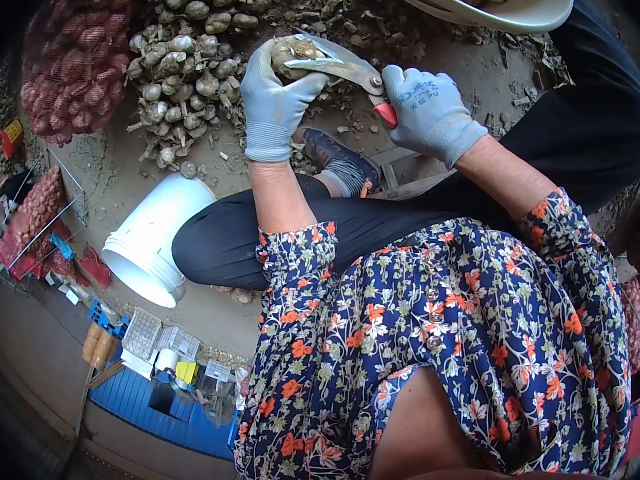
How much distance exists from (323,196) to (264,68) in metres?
0.300

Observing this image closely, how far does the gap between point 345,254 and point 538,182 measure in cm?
28.2

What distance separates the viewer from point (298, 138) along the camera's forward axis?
55.6 cm

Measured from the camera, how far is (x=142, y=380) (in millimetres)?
4787

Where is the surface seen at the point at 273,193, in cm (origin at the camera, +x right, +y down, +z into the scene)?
(-5.4, -5.4, 27.8)

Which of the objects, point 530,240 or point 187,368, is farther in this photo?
point 187,368

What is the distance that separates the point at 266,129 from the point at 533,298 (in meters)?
0.307

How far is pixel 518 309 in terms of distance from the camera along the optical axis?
14.3 centimetres

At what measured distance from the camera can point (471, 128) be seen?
0.203m

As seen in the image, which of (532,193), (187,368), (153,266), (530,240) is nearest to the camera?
(532,193)

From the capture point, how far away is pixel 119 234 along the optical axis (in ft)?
1.706

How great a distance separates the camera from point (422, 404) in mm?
144

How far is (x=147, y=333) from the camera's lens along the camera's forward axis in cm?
241.7

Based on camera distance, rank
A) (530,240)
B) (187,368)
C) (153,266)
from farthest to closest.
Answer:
(187,368), (153,266), (530,240)

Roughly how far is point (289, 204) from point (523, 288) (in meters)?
0.267

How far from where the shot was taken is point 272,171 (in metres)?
0.267

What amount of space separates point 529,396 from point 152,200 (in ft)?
2.902

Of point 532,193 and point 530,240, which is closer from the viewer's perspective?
point 532,193

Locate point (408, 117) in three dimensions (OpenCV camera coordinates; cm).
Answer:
(9.2, -13.0, 22.4)

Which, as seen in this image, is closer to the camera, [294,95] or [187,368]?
[294,95]

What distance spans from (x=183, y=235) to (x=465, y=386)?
0.427 metres

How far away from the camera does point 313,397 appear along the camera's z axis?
168 millimetres

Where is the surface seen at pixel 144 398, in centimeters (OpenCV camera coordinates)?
(-535.5, 464.6, 477.0)
